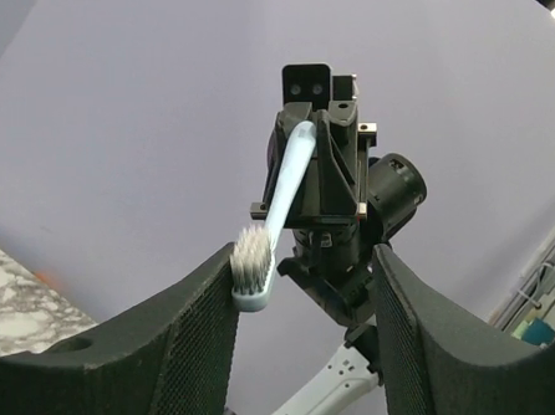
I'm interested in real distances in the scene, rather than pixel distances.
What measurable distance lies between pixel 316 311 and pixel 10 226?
0.616 meters

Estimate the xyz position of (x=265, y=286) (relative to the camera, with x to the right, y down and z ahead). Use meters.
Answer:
(-0.003, 0.020, 0.126)

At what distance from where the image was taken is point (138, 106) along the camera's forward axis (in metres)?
0.937

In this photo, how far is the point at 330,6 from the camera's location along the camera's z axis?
2.771 feet

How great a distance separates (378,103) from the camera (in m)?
0.843

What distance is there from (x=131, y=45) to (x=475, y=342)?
0.964 m

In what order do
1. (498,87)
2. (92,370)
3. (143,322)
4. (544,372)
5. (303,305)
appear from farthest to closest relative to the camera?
(303,305) → (498,87) → (143,322) → (92,370) → (544,372)

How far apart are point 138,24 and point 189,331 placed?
933 mm

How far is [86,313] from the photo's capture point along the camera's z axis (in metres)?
0.964

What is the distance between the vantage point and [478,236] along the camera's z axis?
0.829 meters

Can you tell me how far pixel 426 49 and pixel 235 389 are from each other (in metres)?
0.718

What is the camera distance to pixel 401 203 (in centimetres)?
42.6

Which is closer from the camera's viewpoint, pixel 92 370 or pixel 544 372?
pixel 544 372

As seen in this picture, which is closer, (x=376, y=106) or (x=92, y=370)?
(x=92, y=370)

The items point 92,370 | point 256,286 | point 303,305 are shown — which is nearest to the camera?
point 92,370

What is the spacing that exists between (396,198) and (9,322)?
0.685 m

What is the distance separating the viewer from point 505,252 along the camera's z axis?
0.822 metres

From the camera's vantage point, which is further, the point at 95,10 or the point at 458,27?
the point at 95,10

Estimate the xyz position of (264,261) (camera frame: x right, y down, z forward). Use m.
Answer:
(-0.003, 0.014, 0.126)

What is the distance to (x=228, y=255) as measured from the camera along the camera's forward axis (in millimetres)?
135

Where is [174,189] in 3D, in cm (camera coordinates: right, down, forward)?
(-19.0, -3.4, 93.6)

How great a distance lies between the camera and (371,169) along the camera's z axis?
431 mm
